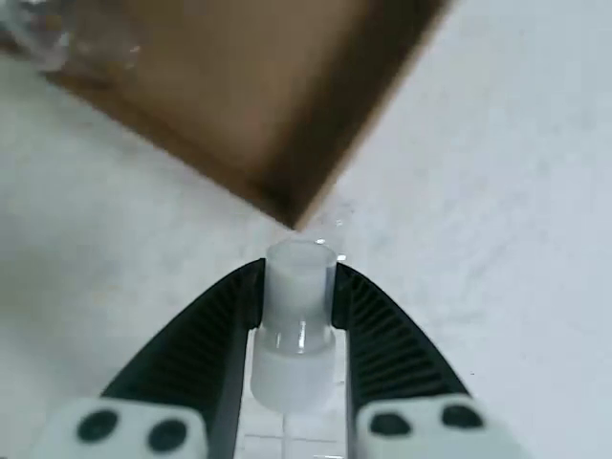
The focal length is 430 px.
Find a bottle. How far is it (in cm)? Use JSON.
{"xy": [296, 335], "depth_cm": 13.3}
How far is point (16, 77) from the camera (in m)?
0.22
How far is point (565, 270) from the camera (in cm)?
27.2
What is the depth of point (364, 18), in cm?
22.9
